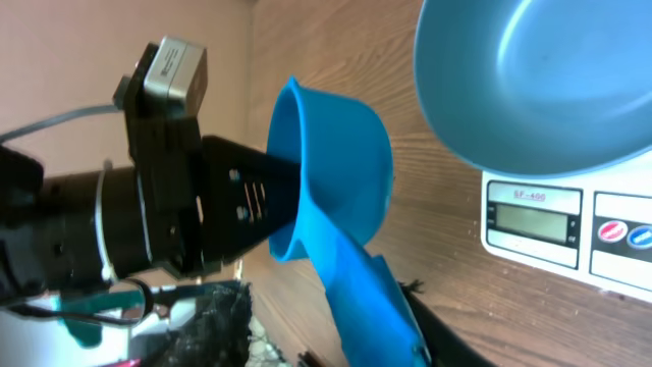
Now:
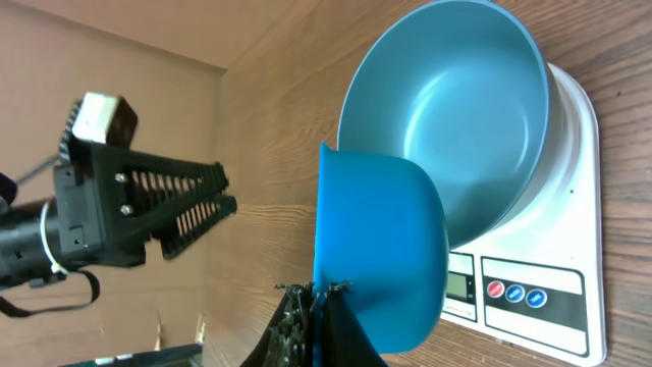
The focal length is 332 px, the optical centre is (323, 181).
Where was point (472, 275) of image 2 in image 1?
[577, 215]
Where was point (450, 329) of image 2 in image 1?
[533, 276]
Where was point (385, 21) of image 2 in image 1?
out of view
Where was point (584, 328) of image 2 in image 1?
out of view
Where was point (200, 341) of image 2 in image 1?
[238, 277]
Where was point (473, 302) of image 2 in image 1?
[575, 246]
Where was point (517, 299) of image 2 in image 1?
[644, 244]
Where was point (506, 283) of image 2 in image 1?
[631, 225]
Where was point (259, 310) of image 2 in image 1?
hidden
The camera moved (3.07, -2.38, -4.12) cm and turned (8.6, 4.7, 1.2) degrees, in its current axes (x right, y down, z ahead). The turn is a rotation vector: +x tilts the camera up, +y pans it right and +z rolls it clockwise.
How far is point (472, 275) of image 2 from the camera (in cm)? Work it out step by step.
Match in image 1: (577, 215)
Lens distortion: small
Corrected for the turn = (577, 215) rotated by (-8.6, -4.7, -1.2) degrees = (543, 258)
Parallax in x = 543 − 472 = 71 px
Pixels from centre = 543 − 323 = 220 px
Depth = (focal length × move right − pixels from centre × move ahead) ÷ parallax = (332 × 3.07 − 220 × (-4.12)) ÷ 71 = (1019.24 − (-906.4)) ÷ 71 = 1925.64 ÷ 71 = 27.1 cm
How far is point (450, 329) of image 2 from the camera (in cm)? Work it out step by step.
Match in image 1: (533, 276)
Lens distortion: small
Corrected for the turn = (533, 276) rotated by (-8.6, -4.7, -1.2) degrees = (509, 322)
Parallax in x = 509 − 450 = 59 px
Pixels from centre = 509 − 323 = 186 px
Depth = (focal length × move right − pixels from centre × move ahead) ÷ parallax = (332 × 3.07 − 186 × (-4.12)) ÷ 59 = (1019.24 − (-766.32)) ÷ 59 = 1785.56 ÷ 59 = 30.3 cm
